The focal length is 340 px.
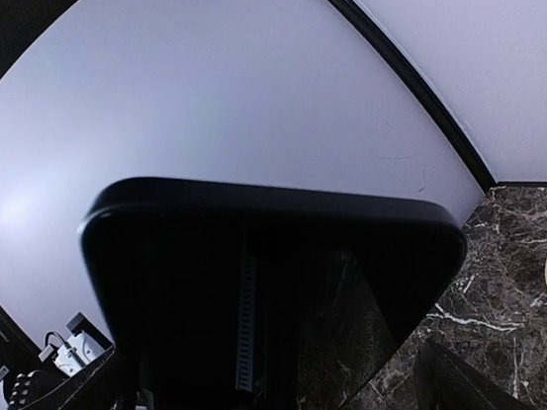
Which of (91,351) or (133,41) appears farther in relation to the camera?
(133,41)

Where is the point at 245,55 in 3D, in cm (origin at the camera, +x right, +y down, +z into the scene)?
(-5.5, -29.4, 62.3)

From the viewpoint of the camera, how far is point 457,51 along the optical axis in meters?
0.513

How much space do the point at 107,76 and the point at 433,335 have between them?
0.762 metres

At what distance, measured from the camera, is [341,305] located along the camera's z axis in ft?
0.213

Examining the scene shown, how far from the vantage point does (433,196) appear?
0.702 metres

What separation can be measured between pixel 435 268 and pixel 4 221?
2.538ft

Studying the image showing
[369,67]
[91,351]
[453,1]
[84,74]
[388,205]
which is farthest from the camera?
[369,67]

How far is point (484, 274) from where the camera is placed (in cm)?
50.2

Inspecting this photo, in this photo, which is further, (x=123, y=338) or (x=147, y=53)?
(x=147, y=53)

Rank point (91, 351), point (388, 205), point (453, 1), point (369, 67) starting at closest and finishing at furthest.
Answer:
point (388, 205), point (91, 351), point (453, 1), point (369, 67)

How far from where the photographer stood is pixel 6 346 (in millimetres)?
630

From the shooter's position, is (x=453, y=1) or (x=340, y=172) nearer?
(x=453, y=1)

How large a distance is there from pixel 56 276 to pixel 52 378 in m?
0.555

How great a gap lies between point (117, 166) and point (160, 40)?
26.4 centimetres

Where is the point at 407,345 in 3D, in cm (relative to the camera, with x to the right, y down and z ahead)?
(23.2, 24.6, 52.8)

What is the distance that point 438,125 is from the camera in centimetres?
69.8

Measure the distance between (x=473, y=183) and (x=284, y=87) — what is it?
500 millimetres

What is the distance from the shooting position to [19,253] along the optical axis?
56.4 centimetres

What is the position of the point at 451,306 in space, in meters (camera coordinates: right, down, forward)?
(0.306, 0.177, 0.512)

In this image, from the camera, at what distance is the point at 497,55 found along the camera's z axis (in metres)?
0.443

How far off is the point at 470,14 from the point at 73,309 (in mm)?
908

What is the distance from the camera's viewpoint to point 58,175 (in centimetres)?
57.4
